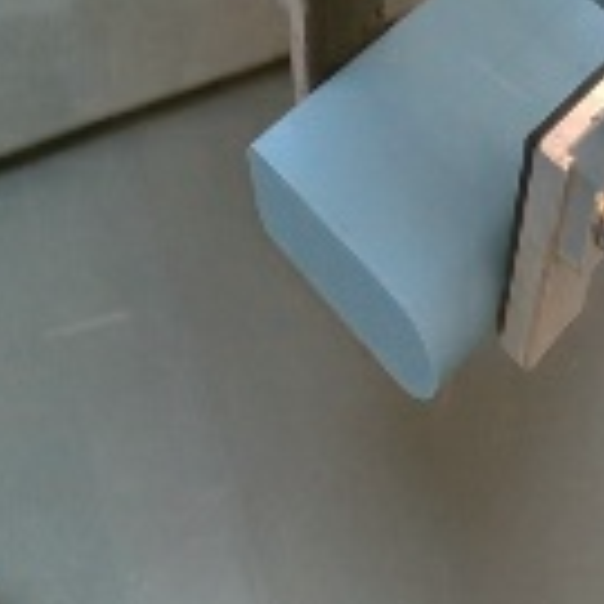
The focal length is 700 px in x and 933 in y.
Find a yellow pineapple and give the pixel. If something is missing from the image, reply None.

None

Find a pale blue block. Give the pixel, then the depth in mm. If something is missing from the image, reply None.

(431,176), 139 mm

